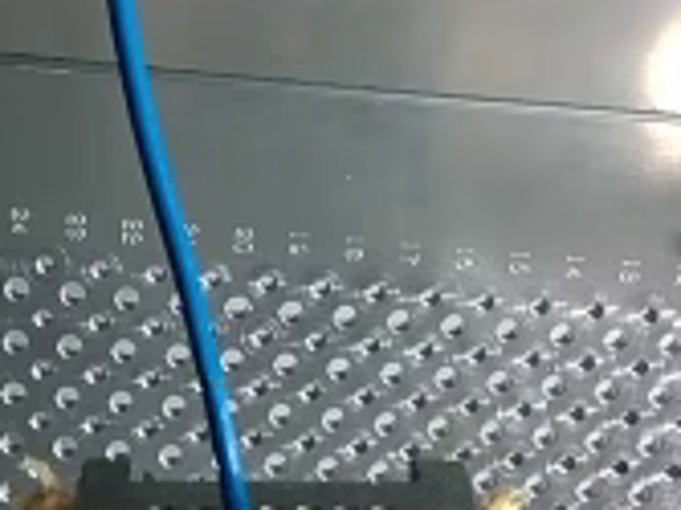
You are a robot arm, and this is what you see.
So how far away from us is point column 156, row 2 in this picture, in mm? 421 mm.
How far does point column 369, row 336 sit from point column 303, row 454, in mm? 52 mm.
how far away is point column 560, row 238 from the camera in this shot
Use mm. 449 mm.
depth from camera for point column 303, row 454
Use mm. 461 mm.
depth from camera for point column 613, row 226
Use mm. 450 mm.
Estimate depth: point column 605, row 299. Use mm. 456 mm.
